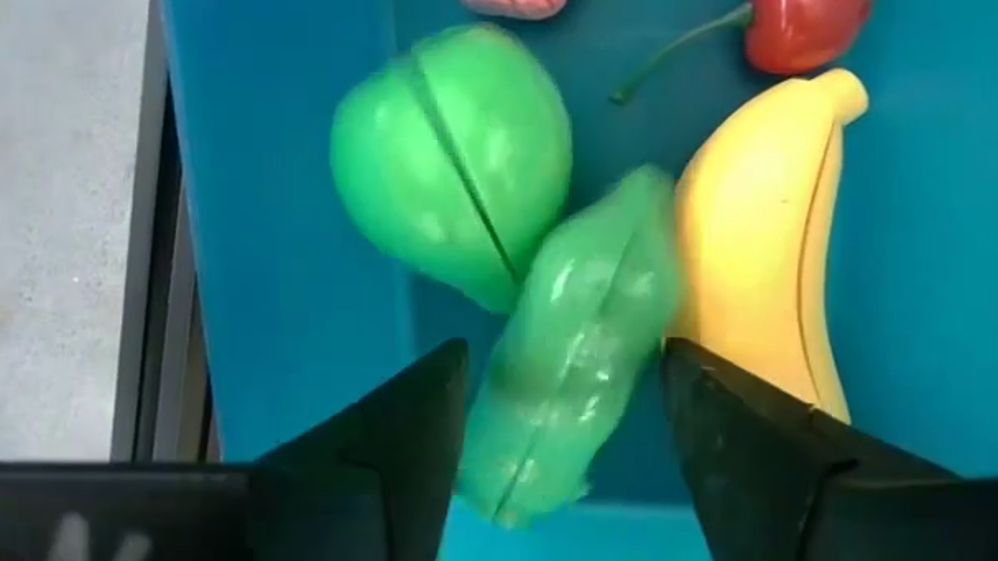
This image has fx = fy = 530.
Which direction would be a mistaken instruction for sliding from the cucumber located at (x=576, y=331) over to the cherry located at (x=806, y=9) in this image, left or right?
left
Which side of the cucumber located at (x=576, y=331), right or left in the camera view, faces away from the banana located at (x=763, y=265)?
left
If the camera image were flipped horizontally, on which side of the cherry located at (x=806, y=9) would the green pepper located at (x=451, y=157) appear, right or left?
right
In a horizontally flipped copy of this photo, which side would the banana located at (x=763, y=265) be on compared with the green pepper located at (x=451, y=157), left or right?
left
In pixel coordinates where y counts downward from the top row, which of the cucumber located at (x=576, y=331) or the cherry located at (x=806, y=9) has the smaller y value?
the cherry
